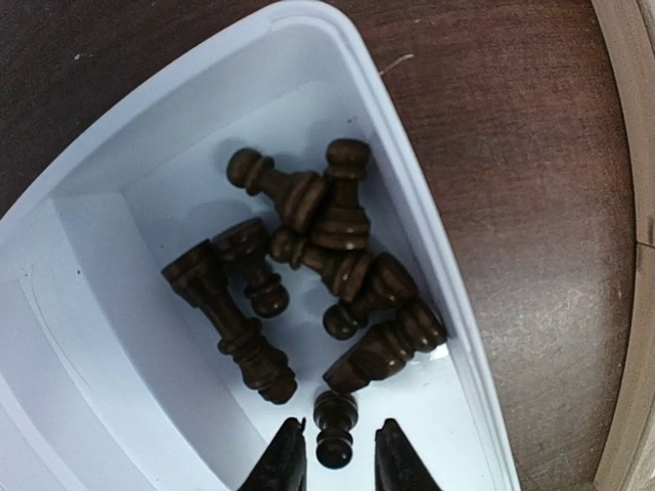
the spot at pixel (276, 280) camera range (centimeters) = 9.6
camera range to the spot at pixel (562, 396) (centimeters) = 11.3
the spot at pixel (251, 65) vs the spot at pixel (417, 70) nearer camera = spot at pixel (251, 65)
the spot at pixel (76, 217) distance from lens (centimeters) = 7.5
